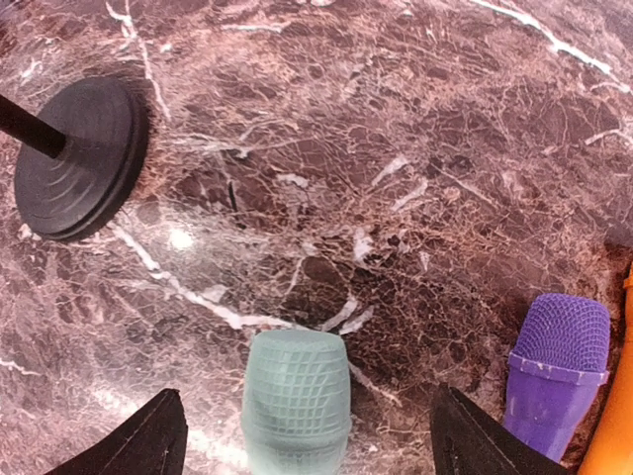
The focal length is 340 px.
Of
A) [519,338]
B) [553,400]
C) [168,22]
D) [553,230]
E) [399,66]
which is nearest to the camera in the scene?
[553,400]

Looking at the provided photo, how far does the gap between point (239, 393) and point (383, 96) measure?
170mm

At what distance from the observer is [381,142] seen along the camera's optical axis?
16.6 cm

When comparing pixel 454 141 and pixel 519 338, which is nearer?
pixel 519 338

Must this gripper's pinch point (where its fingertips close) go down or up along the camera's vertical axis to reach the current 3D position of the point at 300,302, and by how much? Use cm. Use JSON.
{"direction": "up", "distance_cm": 2.2}

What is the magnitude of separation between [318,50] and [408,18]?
0.215 feet

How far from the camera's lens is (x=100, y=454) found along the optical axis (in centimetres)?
5.5

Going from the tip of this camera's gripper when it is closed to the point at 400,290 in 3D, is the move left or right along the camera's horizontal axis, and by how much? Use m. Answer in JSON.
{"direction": "right", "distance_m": 0.043}

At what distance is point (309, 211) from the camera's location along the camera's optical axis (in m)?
0.163

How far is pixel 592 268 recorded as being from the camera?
0.143 m

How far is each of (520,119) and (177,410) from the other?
21.6 cm

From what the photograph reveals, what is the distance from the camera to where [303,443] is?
10.9 centimetres

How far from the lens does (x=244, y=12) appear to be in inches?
7.51

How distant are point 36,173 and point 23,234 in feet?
0.158

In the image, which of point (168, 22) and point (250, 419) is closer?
point (250, 419)

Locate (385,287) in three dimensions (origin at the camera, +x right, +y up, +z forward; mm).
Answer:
(36, -23, 154)

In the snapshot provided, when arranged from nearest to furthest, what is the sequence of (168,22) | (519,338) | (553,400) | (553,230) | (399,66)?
(553,400)
(519,338)
(553,230)
(399,66)
(168,22)

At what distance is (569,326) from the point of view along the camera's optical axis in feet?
0.339

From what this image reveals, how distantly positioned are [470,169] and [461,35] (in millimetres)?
96

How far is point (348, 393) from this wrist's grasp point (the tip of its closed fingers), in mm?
33

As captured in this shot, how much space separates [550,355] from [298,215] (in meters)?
0.130

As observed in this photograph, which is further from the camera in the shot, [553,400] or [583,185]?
[583,185]

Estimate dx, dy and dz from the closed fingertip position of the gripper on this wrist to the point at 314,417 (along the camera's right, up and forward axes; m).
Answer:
(0.002, -0.012, 0.017)

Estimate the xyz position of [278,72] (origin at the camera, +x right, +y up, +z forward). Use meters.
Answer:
(-0.017, 0.095, 0.179)

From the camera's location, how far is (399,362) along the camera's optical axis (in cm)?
14.7

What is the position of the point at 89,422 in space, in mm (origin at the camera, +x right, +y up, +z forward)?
(-131, -111, 155)

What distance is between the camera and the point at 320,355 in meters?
0.115
